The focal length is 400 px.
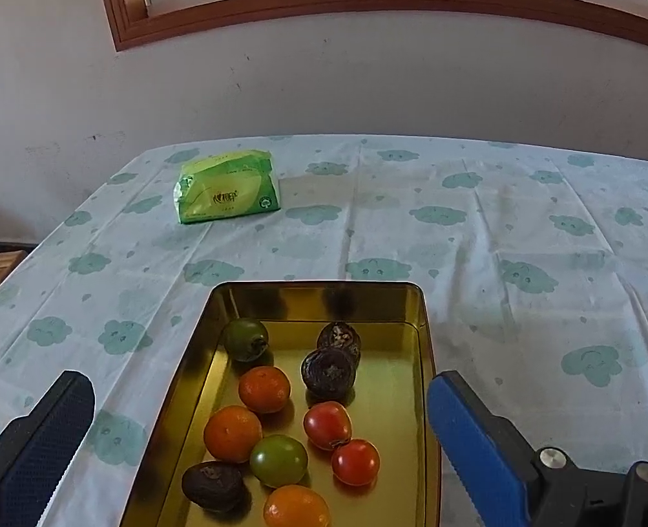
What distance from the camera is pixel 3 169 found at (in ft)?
3.88

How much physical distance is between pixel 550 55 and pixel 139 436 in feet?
3.26

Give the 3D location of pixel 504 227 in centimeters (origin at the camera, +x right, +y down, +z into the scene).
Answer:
(22.1, -4.2, 44.9)

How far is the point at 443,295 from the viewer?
0.37m

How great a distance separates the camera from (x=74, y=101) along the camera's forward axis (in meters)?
0.97

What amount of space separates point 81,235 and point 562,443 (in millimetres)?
632

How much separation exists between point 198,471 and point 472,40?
0.90 metres

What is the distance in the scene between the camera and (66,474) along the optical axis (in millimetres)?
231

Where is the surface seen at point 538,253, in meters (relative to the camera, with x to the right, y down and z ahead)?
(0.247, -0.010, 0.408)

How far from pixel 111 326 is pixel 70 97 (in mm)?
996

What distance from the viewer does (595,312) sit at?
0.33 metres

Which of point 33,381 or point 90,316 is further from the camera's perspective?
point 90,316

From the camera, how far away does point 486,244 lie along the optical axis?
0.42 m

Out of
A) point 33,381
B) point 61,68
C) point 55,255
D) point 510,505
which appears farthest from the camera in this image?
point 61,68

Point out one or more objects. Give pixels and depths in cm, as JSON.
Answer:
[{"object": "group", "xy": [278, 460], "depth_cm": 22.2}]

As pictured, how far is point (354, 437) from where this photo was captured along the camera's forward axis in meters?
0.27

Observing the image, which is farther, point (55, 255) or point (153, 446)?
point (55, 255)

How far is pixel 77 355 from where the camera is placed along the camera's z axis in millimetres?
331
